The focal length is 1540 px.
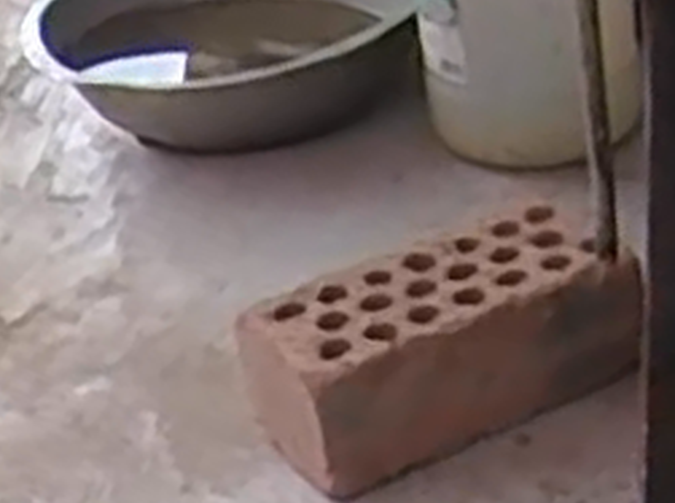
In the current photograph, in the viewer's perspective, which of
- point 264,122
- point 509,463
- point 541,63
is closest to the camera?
point 509,463

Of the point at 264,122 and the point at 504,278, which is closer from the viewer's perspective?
the point at 504,278

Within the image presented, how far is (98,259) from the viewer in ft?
4.164

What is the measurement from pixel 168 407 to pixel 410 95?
44.8 cm

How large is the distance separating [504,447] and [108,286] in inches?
16.32

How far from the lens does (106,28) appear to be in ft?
5.205

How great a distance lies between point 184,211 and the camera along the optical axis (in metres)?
1.304

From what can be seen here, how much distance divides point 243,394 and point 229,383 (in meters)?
0.025

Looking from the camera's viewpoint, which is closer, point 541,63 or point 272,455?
point 272,455

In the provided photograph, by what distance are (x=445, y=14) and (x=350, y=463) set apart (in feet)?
1.569

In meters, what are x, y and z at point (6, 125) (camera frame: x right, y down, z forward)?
(-0.344, -0.131, 1.646)

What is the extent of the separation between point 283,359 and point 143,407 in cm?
17.6

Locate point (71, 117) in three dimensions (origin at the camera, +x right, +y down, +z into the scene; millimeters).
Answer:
(-262, -132, 1557)

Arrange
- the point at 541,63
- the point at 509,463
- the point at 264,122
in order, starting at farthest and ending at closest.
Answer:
the point at 264,122, the point at 541,63, the point at 509,463

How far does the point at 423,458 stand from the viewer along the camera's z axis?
0.919 m

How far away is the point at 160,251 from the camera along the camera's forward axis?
48.93 inches

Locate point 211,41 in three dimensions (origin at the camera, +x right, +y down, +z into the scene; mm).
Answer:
(-127, -212, 1594)

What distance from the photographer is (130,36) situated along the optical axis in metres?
1.592

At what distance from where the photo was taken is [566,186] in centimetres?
122.1

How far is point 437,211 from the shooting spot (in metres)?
1.239

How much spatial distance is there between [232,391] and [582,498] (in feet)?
0.848

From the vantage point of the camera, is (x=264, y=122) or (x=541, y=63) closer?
(x=541, y=63)

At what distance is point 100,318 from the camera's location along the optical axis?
3.887 ft
